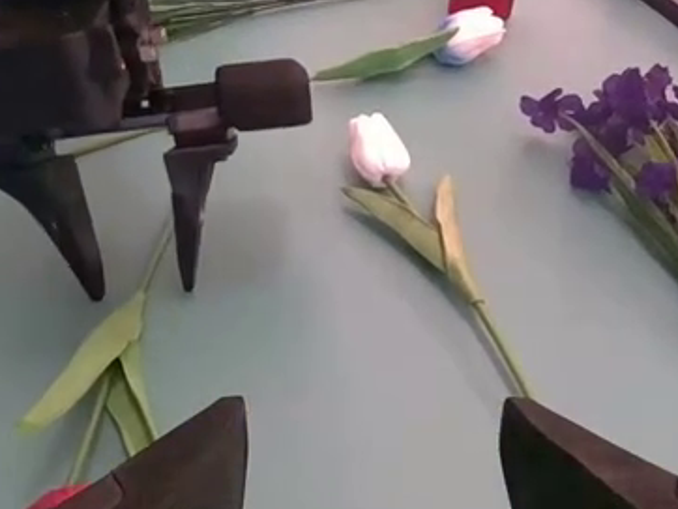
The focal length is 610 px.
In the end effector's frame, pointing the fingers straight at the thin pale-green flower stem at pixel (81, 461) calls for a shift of 11.1 cm left and 8.8 cm down.
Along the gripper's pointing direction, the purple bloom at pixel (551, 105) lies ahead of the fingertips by 29.0 cm.
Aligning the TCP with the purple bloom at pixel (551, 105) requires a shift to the right.
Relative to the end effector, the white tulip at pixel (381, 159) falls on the right.
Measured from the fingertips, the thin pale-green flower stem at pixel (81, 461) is 18.7 cm away.
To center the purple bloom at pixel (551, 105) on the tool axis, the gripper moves 12.7 cm right and 5.1 cm up.
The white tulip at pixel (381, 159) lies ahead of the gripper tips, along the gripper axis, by 25.4 cm.
